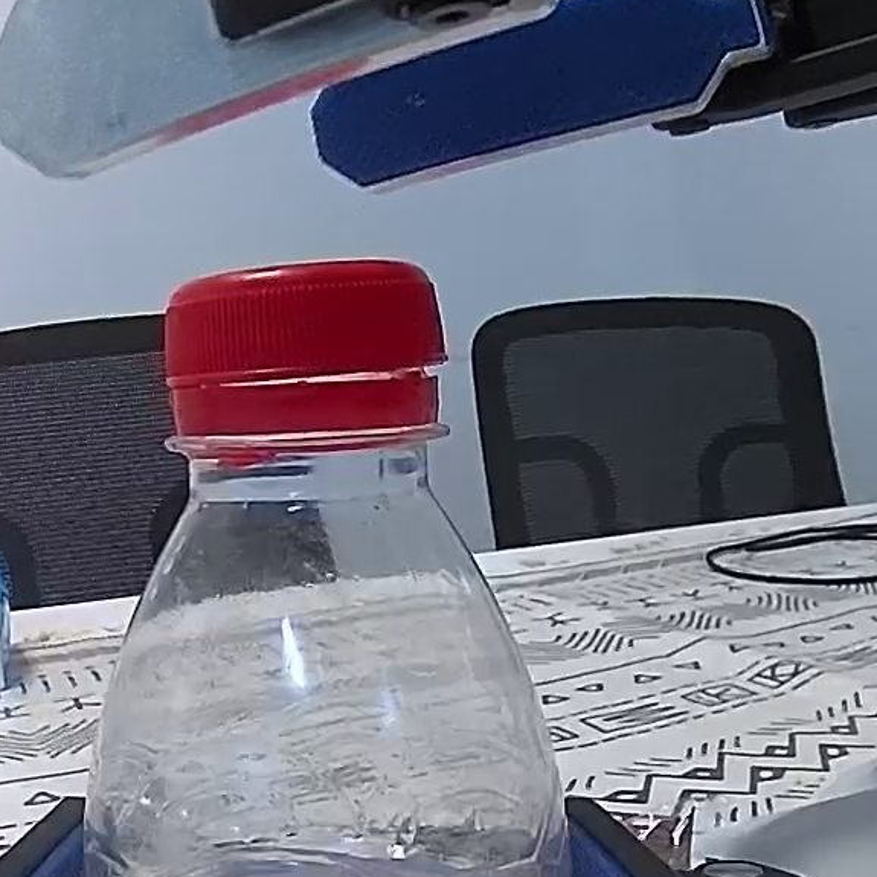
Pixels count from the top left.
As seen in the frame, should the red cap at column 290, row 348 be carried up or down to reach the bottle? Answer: Down
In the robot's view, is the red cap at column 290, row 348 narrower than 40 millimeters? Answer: Yes
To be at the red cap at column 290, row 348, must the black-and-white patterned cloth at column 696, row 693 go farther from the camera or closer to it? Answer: Closer
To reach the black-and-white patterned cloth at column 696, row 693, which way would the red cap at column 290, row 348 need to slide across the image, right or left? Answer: Right
